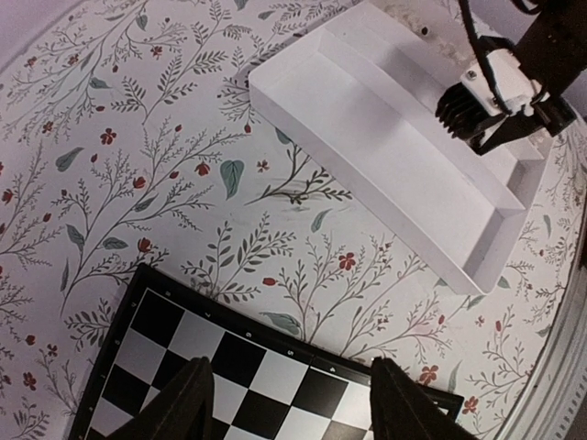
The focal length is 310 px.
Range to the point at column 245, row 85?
The camera is 10.7 in from the point at column 245, row 85.

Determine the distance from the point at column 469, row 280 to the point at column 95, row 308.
11.7 in

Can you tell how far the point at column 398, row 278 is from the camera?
Its depth is about 9.5 in.

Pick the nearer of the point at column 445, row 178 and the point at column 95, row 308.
The point at column 95, row 308 is in front.

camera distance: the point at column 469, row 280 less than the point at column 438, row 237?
yes

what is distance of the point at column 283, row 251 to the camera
Estimated at 9.3 in.

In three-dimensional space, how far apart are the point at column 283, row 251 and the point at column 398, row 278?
The distance is about 3.8 in.

